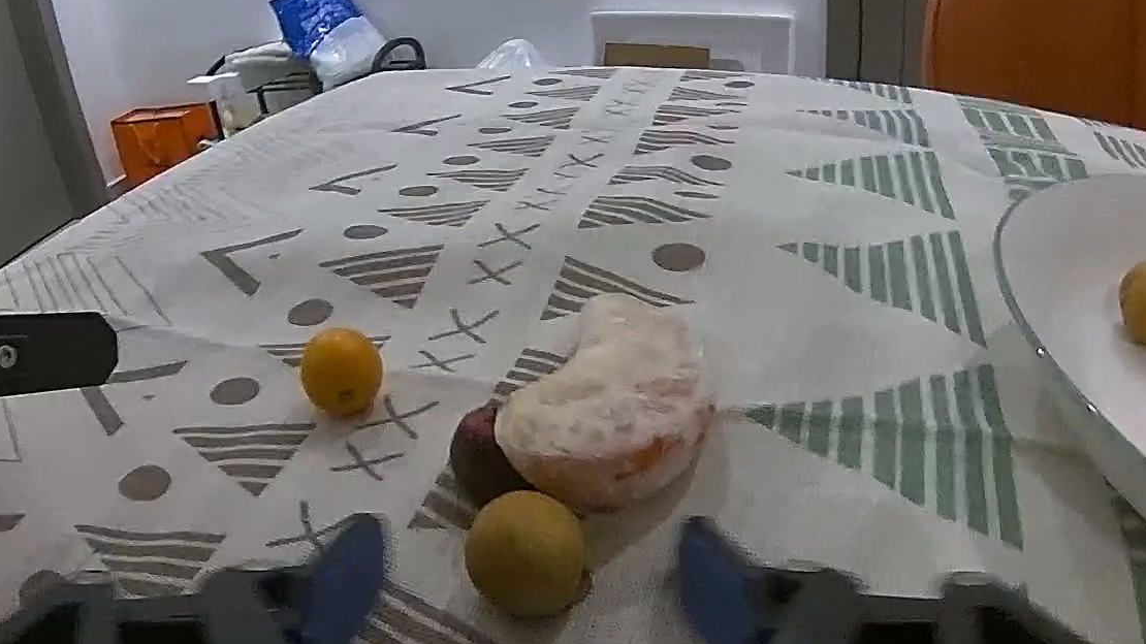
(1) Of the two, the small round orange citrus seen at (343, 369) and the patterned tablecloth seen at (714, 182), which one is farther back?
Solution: The patterned tablecloth, it's more distant.
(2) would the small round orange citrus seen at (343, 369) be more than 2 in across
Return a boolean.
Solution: false
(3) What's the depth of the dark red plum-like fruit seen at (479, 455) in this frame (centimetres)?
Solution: Depth: 18.0 cm.
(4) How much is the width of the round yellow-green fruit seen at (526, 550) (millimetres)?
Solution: 25 mm or so.
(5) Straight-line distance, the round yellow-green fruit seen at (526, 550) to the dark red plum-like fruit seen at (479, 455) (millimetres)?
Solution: ~36 mm
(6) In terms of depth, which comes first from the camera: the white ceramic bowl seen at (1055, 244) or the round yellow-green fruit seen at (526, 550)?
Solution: It looks like the round yellow-green fruit is nearer.
